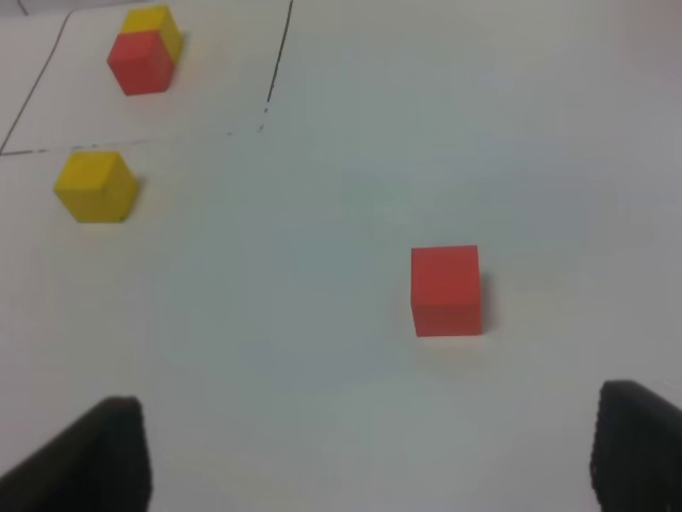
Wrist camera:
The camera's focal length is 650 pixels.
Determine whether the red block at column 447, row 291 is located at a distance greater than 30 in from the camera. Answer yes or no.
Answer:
No.
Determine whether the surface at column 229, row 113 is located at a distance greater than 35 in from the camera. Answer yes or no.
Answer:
No.
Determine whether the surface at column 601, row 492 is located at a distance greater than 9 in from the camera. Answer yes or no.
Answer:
No.
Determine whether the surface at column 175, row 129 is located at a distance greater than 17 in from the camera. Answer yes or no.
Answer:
Yes.
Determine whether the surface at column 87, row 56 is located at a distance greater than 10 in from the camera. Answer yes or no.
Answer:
Yes.
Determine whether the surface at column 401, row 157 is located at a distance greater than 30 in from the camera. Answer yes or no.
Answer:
No.
